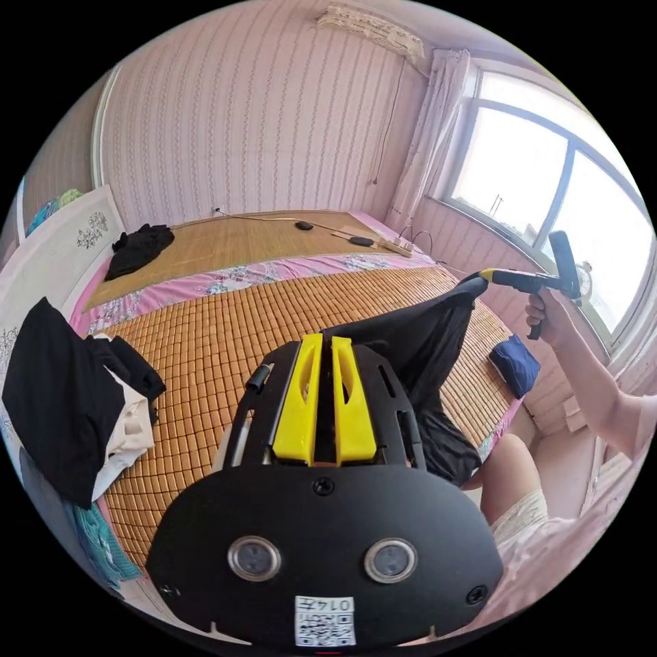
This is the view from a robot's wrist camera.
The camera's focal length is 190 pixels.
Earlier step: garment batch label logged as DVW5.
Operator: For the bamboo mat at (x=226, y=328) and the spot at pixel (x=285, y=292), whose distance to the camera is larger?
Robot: The spot at pixel (x=285, y=292).
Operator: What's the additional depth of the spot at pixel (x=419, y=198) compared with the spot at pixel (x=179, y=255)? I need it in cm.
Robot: Approx. 72.2 cm.
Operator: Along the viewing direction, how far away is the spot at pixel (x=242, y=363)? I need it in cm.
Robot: Approx. 49.2 cm.
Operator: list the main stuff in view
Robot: Black clothes, a folded dark blue garment, a mat-covered bed, a window, curtains and two grippers.
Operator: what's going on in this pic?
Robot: Someone in a bedroom is holding up black fabric with a hand-held gripper over a mat-covered bed, with another gripper's yellow jaws in the foreground.
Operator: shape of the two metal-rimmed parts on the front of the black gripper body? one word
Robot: Round
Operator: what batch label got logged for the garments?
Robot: Batch label DVW5
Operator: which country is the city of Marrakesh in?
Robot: Marrakesh is in Morocco.
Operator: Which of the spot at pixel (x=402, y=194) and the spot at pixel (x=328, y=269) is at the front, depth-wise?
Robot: The spot at pixel (x=328, y=269).
